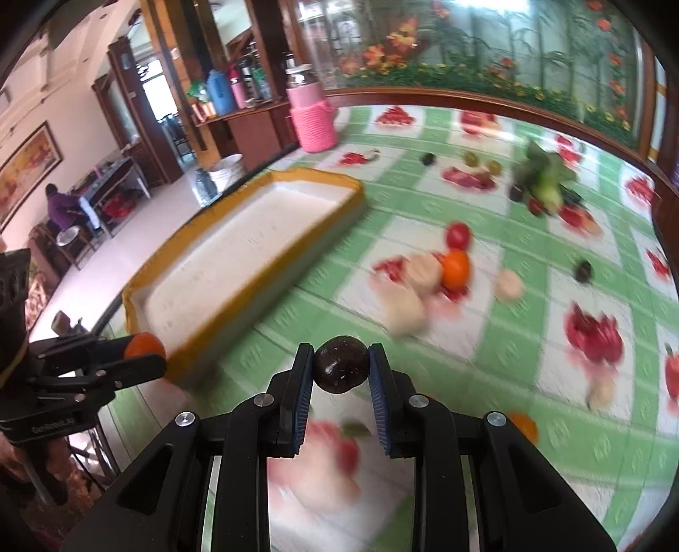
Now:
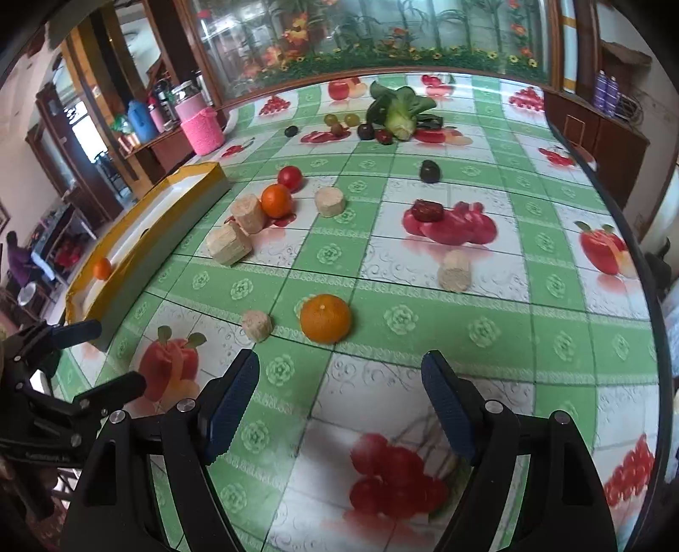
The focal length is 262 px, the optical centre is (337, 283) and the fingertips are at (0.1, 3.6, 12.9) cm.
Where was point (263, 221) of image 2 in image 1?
[434, 287]
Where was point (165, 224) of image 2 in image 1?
[298, 250]
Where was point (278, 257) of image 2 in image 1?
[456, 344]
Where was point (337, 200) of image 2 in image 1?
[518, 289]
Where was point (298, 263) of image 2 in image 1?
[480, 358]
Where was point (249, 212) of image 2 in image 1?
[430, 279]
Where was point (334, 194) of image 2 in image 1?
[515, 281]
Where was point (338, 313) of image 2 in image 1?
[527, 424]
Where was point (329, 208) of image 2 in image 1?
[510, 296]
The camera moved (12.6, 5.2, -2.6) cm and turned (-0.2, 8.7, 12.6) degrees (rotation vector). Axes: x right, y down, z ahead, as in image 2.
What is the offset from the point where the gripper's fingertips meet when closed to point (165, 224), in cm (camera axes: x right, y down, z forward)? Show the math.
Match in image 1: (298, 250)
Lens distortion: too large to triangulate
Depth by eye ~ 25.0 cm
Right of the camera ~ -20.0 cm
Down from the camera ~ -6.8 cm
From the fingertips = (right, down, depth) - fingertips = (-20.0, -6.8, 25.0) - (0.1, 3.6, 12.9) = (-20.1, -10.4, 12.1) cm
Would the fingertips close on that exact spot? no
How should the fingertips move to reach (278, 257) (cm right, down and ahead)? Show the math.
Match in image 1: (456, 344)
Lens distortion: too large to triangulate
Depth by eye ~ 22.7 cm
Right of the camera ~ -5.3 cm
Down from the camera ~ -2.3 cm
From the fingertips = (right, down, depth) - fingertips = (-5.3, -2.3, 22.7) - (0.1, 3.6, 12.9) = (-5.4, -5.9, 9.8) cm
Would the fingertips close on that exact spot? no
